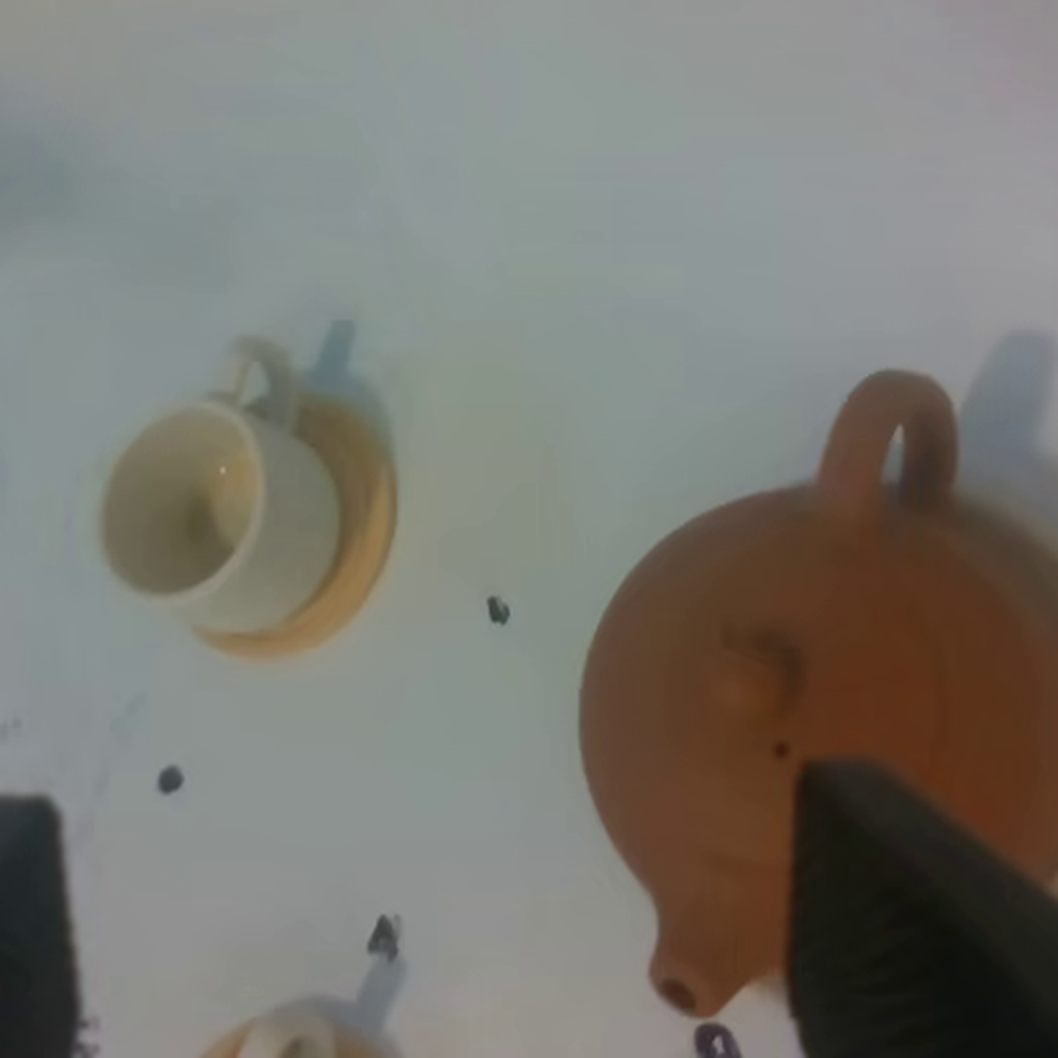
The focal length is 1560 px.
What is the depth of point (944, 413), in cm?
29.6
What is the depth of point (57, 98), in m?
0.51
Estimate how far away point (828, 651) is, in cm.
25.8
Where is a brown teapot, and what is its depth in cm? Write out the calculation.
Position in the image: (821, 621)
Opposite edges: (588, 779), (1028, 596)
Size in pixels = √((1028 − 588)² + (779 − 596)²) = 477 px
Real size ≈ 8.3 cm
Depth = focal length × real size / size in pixels = 1560 × 8.3 / 477 = 27.1 cm
